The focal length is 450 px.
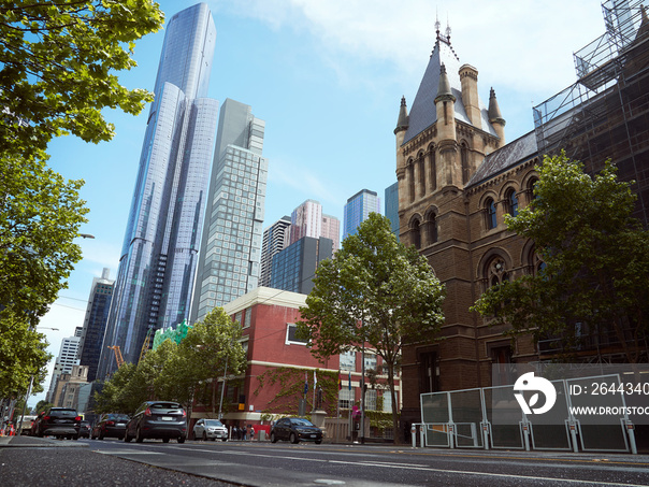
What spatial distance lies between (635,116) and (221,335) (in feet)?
122

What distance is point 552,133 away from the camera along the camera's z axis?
28.1 meters

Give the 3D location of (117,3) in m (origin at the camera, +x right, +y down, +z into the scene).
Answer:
(-2.90, -3.36, 6.31)

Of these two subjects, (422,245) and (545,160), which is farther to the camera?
(422,245)

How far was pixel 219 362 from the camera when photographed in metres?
44.4

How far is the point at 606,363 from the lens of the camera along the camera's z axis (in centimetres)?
2051

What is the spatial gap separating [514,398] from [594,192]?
949cm

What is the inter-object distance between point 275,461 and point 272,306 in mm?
41088

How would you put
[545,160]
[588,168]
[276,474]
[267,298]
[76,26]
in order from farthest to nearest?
[267,298], [588,168], [545,160], [76,26], [276,474]

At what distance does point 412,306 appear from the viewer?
29027 mm

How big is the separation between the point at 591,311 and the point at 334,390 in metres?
32.7

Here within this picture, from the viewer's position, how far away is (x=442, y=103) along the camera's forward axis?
3683cm

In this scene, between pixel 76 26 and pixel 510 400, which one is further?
pixel 510 400

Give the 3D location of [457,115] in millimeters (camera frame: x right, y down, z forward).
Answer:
(11019, -10615, 37522)

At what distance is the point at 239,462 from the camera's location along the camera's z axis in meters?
6.65

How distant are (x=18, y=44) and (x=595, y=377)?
18736mm

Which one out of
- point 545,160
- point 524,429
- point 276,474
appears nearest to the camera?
point 276,474

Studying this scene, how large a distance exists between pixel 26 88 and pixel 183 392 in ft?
149

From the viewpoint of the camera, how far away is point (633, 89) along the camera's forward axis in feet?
78.9

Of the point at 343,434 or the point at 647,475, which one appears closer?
the point at 647,475

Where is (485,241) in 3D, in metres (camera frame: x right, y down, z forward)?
(11.18, -0.15, 31.46)

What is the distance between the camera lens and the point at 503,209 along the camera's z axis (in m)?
31.1

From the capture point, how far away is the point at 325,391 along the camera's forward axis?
46.5 m
